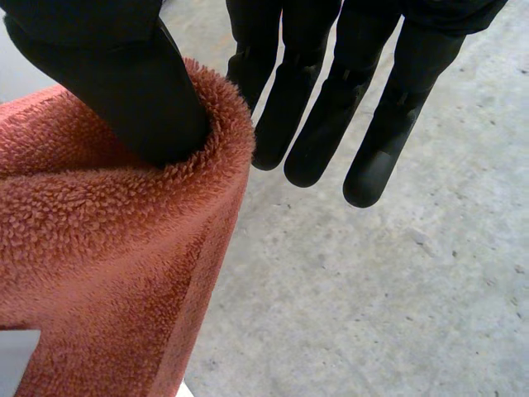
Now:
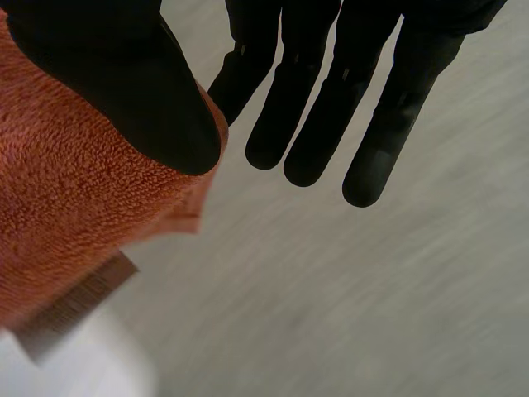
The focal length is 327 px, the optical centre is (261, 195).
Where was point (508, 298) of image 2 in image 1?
out of view
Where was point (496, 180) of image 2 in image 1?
out of view
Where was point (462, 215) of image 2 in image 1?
out of view
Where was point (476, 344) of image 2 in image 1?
out of view
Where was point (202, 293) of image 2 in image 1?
out of view
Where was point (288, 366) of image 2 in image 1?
out of view
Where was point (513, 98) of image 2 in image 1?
out of view
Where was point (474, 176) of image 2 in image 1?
out of view
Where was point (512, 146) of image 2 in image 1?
out of view
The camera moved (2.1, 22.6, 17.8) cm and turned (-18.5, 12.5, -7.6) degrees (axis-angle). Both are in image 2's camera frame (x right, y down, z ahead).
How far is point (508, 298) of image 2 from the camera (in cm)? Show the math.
Match in image 1: out of view, so can't triangulate
Depth by eye ~ 55.2 cm
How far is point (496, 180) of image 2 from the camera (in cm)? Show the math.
Match in image 1: out of view, so can't triangulate
Depth by eye ~ 54.2 cm
